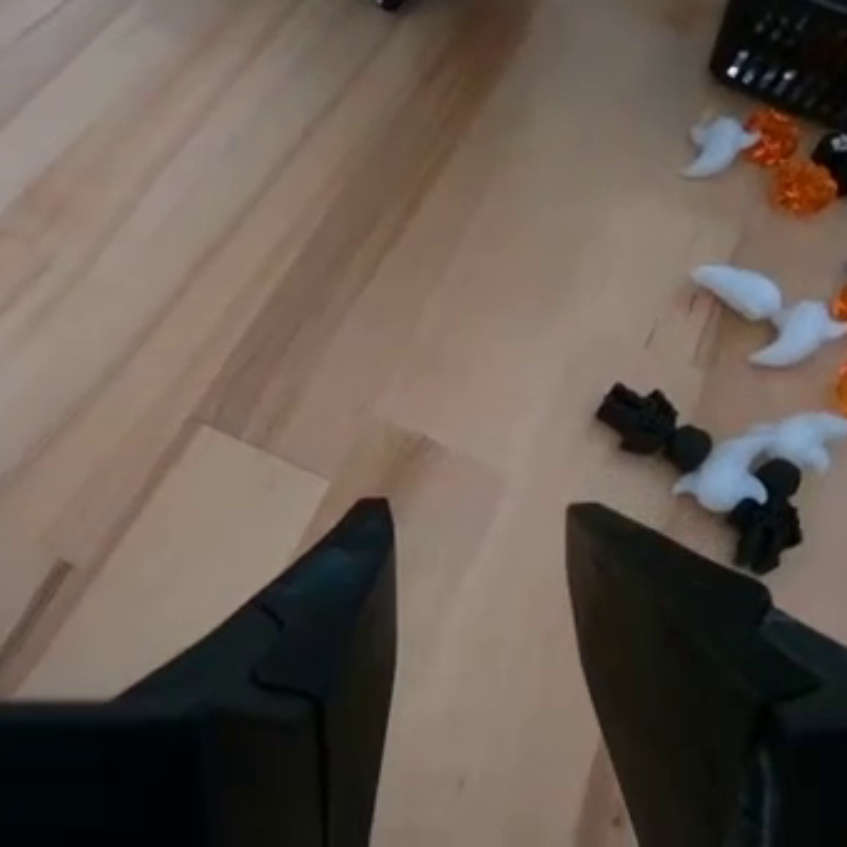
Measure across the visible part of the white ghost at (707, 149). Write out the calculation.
True size: about 2.8 cm
Edge pixels: (683, 172), (737, 123)
Size in the image = sqrt((737 - 683)^2 + (172 - 123)^2) = 73 px
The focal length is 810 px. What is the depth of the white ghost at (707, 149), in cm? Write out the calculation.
Depth = focal length * true size / size in the image = 810 * 2.8 / 73 = 31.1 cm
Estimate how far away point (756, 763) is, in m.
0.06
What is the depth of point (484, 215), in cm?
29.0
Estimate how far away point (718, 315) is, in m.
0.28
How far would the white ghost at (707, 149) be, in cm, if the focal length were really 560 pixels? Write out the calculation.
Depth = focal length * true size / size in the image = 560 * 2.8 / 73 = 21.5 cm
